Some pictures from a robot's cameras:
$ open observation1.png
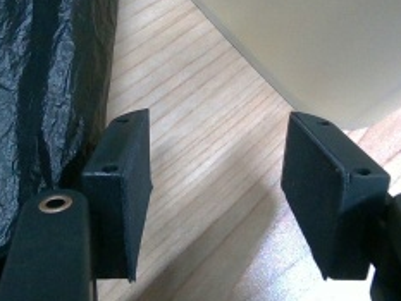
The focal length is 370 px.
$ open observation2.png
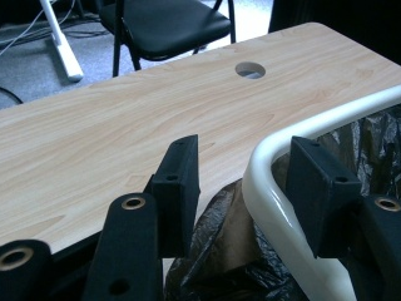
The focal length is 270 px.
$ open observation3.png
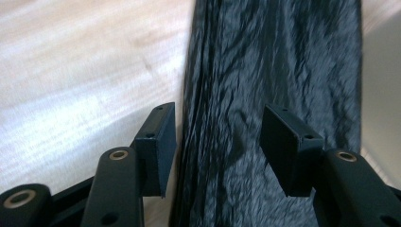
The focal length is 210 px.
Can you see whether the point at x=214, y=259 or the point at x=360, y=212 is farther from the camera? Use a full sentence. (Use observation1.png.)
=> Comparing the point at x=360, y=212 and the point at x=214, y=259, the more distant object is the point at x=214, y=259.
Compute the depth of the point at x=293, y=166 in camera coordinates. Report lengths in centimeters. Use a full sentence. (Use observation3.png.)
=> The z-distance from the camera to the point at x=293, y=166 is 7.4 cm.
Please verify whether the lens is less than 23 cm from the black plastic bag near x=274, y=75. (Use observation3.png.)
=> yes
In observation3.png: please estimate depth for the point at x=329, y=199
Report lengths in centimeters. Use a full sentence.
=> The distance from the camera to the point at x=329, y=199 is 6.3 cm.
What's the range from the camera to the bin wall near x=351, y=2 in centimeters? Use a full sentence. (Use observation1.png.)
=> Measured from the camera, the bin wall near x=351, y=2 is 9.0 cm away.
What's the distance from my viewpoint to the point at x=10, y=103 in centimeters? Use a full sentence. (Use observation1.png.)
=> The point at x=10, y=103 lies at roughly 10.5 cm from the camera.
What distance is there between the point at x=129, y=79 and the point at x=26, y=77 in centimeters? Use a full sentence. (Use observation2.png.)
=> Measured in 3D, the distance from the point at x=129, y=79 to the point at x=26, y=77 is 133.5 cm.
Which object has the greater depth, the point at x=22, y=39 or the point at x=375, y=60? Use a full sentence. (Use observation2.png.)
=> Of the two, the point at x=22, y=39 and the point at x=375, y=60, the farther is the point at x=22, y=39.
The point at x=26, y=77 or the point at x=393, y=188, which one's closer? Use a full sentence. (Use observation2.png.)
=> For the point at x=393, y=188 versus the point at x=26, y=77, closer to the camera is the point at x=393, y=188.
